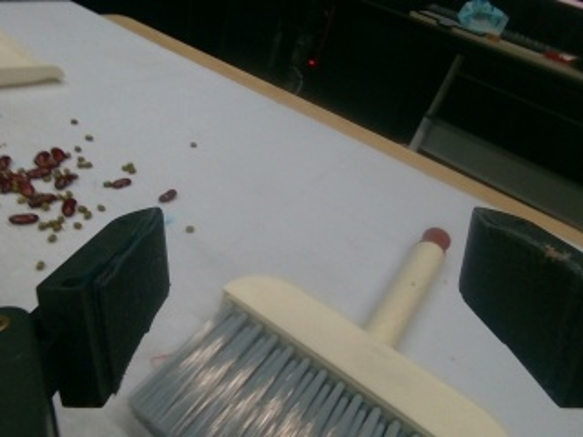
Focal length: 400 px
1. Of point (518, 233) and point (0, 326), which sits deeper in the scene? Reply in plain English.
It's point (518, 233).
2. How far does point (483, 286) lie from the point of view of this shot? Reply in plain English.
Approximately 3.5 in.
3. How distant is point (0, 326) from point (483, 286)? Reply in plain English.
3.7 in or so.
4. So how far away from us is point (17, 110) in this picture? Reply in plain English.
13.0 in or so.
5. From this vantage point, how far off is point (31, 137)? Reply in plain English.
I'd say 12.0 in.
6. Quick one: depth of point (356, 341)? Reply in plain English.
The camera is 8.3 in from point (356, 341).
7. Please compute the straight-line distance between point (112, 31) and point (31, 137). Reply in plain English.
approx 12.5 in
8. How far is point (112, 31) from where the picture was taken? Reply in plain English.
It's 21.5 in away.
